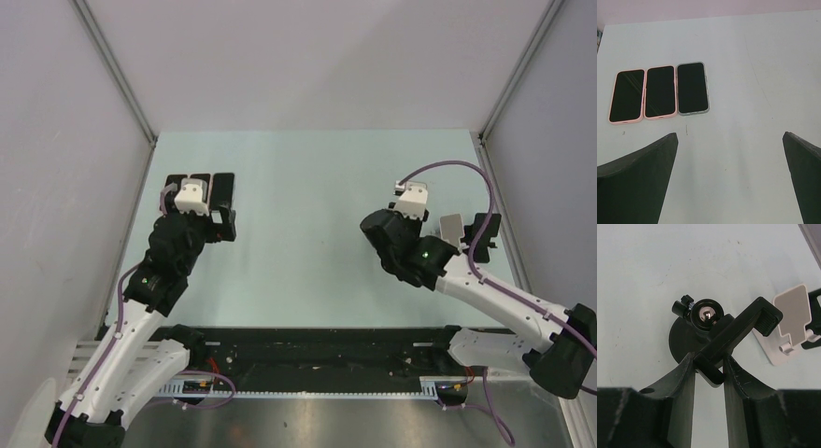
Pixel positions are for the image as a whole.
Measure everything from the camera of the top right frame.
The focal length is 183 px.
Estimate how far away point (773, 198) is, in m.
0.350
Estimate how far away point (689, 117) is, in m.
0.426
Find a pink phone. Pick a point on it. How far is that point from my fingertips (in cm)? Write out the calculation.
Where the fingertips would meet: at (730, 135), depth: about 14.9 cm
Pink phone: at (627, 96), depth: about 43.9 cm
Ahead = object depth - fingertip depth = 43.9 - 14.9 = 29.0 cm
Right of the fingertips: about -25.3 cm
Down from the fingertips: about -5.9 cm
Distance = sqrt(ahead^2 + right^2 + down^2) = sqrt(29.0^2 + (-25.3)^2 + (-5.9)^2) = 38.9 cm
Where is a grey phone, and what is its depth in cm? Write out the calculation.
Position in the image: (693, 87)
Edges: (678, 89), (706, 87)
Size in pixels = sqrt((706 - 678)^2 + (89 - 87)^2) = 28 px
Real size: about 7.0 cm
Depth = focal length * real size / size in pixels = 183 * 7.0 / 28 = 45.8 cm
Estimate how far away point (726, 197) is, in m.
0.349
